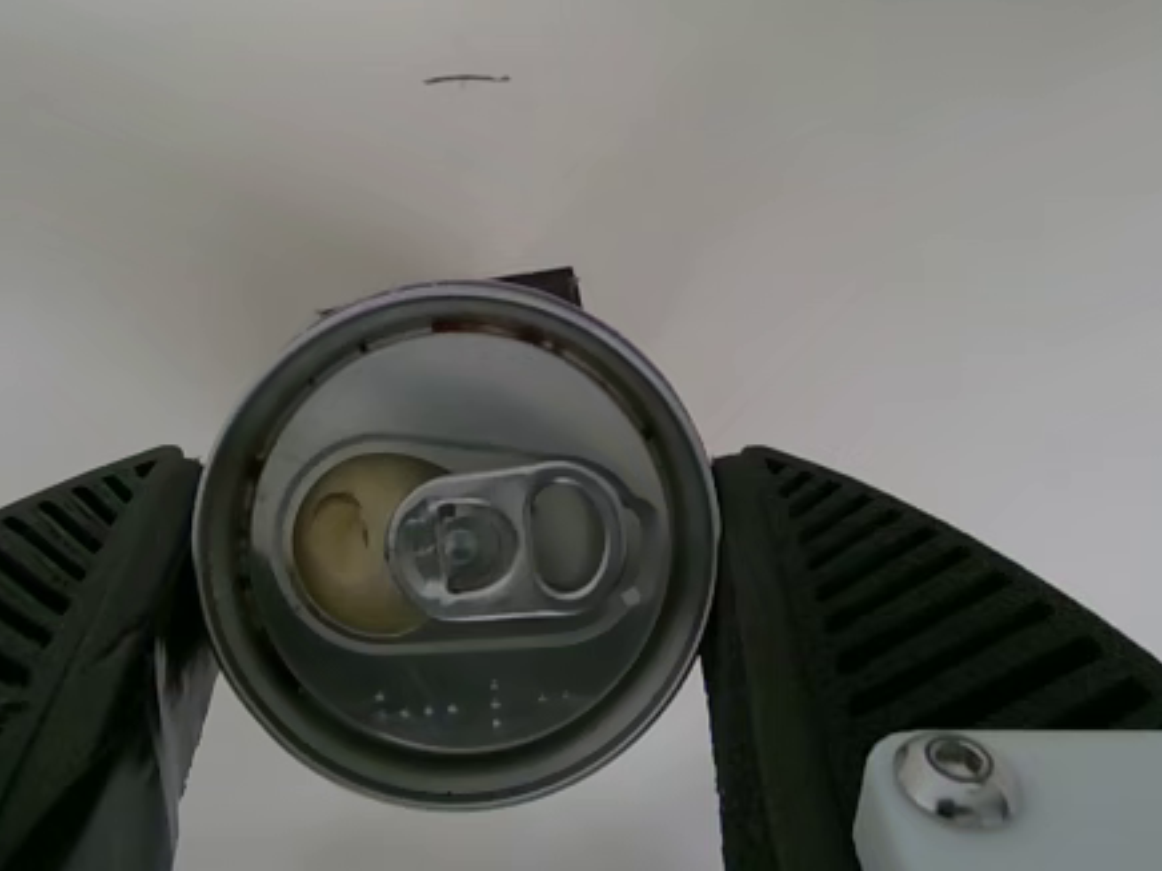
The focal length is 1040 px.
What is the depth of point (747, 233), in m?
0.289
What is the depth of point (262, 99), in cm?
28.4
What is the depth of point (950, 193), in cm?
29.2
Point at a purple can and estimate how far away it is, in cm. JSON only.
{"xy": [454, 683], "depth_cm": 11.1}
